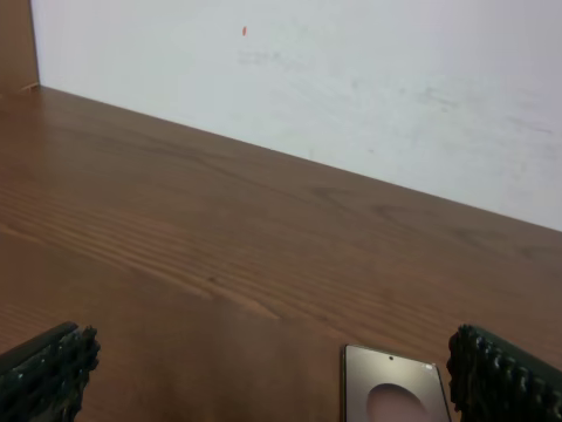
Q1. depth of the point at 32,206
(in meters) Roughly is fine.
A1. 0.37 m

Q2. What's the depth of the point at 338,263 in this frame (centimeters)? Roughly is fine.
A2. 41 cm

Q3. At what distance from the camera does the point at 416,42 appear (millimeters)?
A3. 516 mm

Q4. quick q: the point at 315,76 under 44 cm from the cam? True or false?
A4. false

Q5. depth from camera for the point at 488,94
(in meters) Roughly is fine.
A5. 0.53 m

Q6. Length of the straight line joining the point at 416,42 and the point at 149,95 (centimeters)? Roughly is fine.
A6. 42 cm

